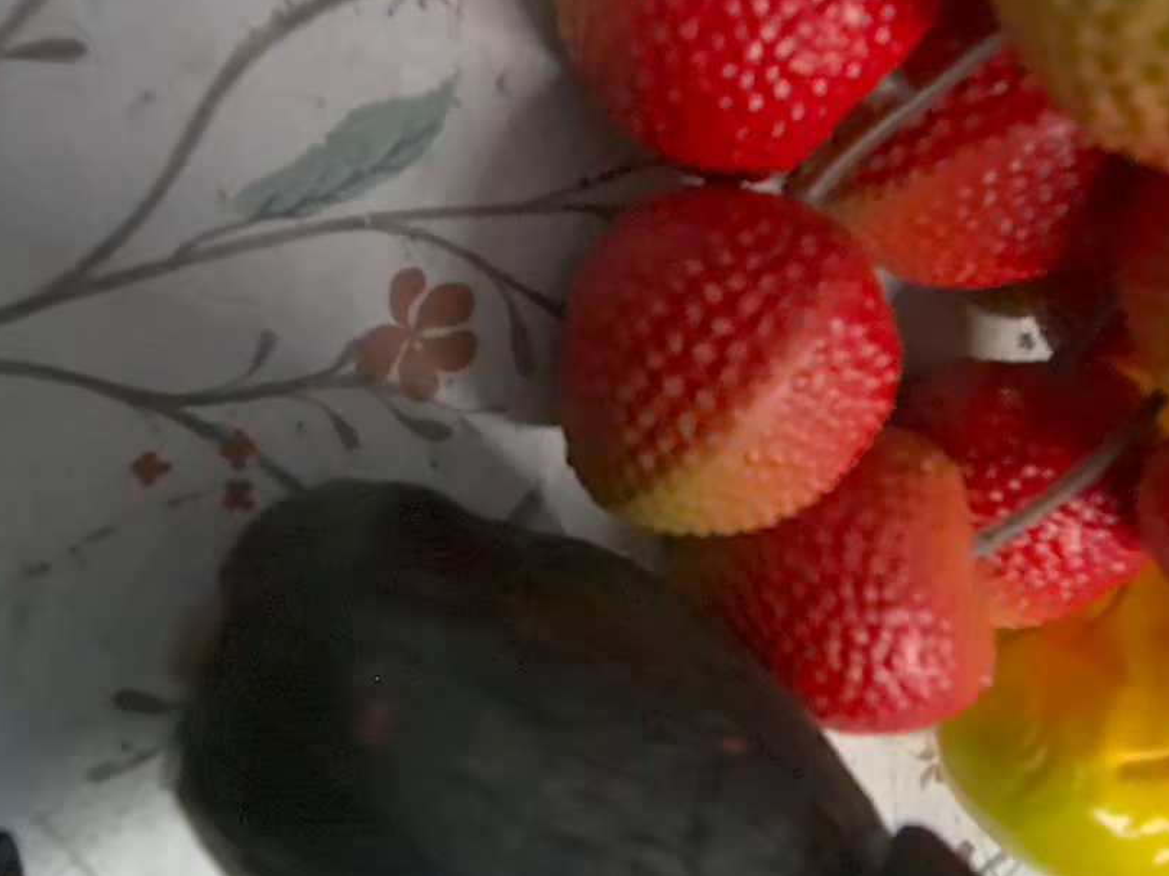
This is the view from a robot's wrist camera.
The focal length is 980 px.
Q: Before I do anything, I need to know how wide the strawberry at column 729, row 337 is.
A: 36 millimeters
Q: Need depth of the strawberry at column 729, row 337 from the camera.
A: 98 millimeters
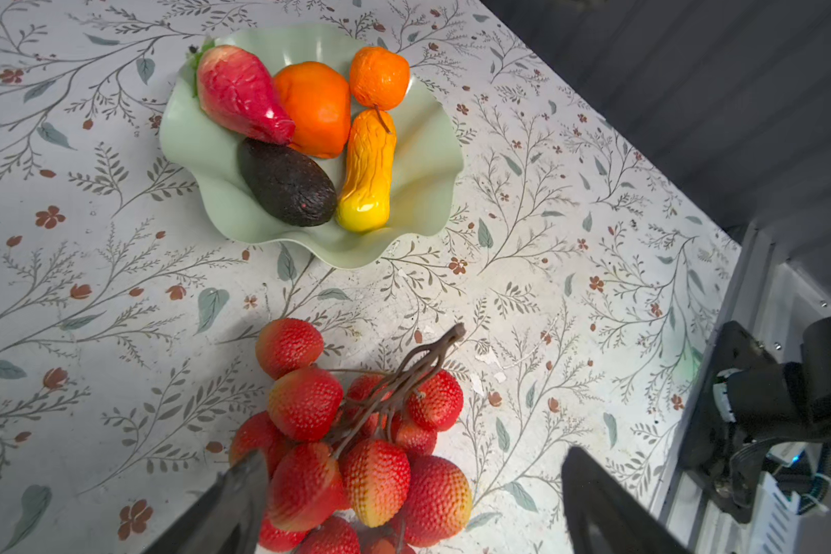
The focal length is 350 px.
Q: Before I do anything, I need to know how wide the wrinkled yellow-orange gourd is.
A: 41 millimeters
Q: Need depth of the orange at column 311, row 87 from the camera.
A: 275 millimeters
